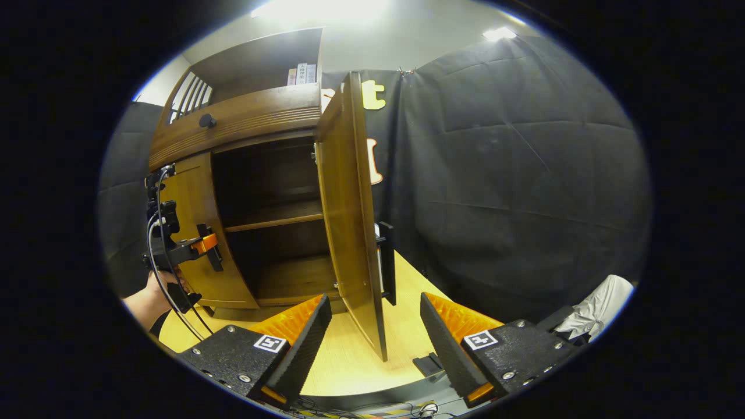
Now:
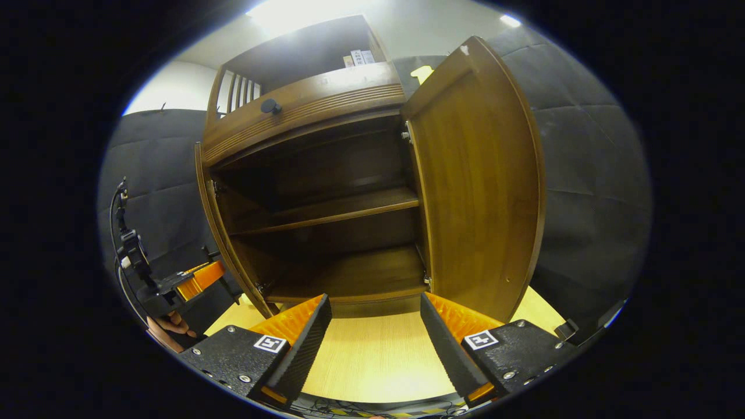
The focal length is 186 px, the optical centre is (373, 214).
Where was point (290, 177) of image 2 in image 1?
[221, 185]
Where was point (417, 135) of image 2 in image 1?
[320, 157]
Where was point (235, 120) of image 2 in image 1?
[179, 128]
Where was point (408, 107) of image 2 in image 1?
[317, 131]
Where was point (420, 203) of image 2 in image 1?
[323, 217]
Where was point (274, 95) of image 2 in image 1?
[212, 110]
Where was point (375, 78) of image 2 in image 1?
[298, 100]
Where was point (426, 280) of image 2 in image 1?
[335, 286]
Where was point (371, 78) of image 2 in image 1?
[295, 99]
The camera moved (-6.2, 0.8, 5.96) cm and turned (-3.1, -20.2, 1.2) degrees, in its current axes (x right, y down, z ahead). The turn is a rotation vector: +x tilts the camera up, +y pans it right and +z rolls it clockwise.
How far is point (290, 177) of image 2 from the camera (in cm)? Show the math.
Same point in image 1: (221, 185)
Lens distortion: too large to triangulate
Depth by eye ≈ 68.5 cm
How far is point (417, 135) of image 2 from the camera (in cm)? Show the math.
Same point in image 1: (320, 157)
Lens distortion: too large to triangulate
Depth by eye ≈ 30.1 cm
